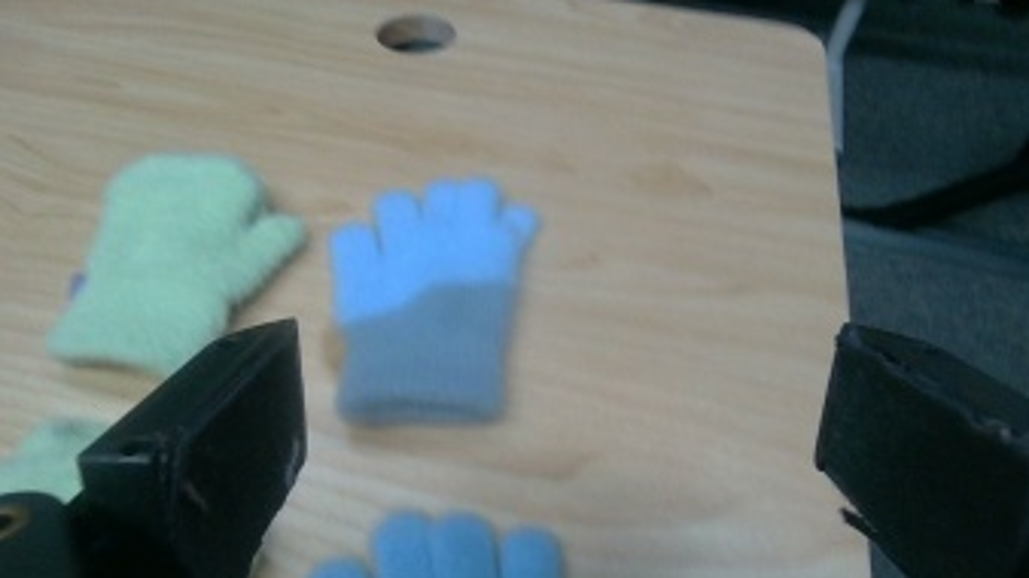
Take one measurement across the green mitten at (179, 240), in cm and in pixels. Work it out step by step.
Real size ≈ 10.4 cm
Endpoints: (73, 360), (246, 167)
Apparent size = √((246 − 73)² + (360 − 167)²) = 259 px
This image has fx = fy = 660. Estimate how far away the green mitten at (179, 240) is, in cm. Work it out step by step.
Depth = focal length × real size / apparent size = 660 × 10.4 / 259 = 26.5 cm
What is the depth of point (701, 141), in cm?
35.0
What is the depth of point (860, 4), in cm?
141.1
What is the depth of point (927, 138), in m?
1.391
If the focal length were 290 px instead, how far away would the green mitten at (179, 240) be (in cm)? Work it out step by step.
Depth = focal length × real size / apparent size = 290 × 10.4 / 259 = 11.6 cm
